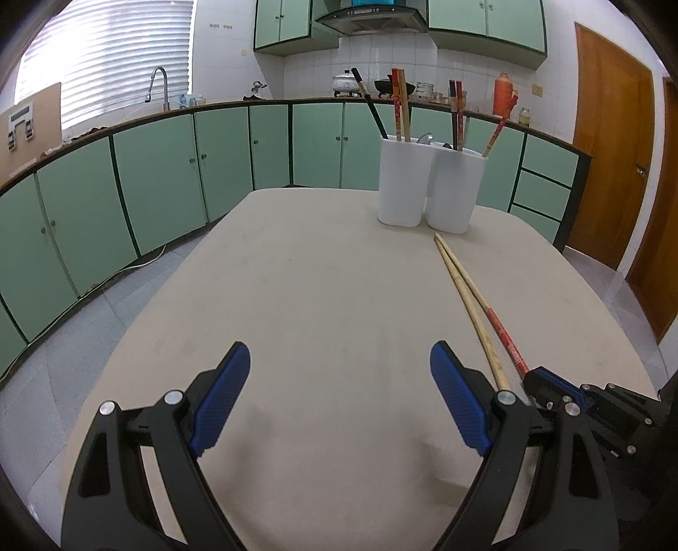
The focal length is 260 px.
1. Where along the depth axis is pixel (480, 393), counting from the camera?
3.0 in.
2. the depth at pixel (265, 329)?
7.6 in.
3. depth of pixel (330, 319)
8.1 in.
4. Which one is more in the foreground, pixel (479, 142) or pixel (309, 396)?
Pixel (309, 396).
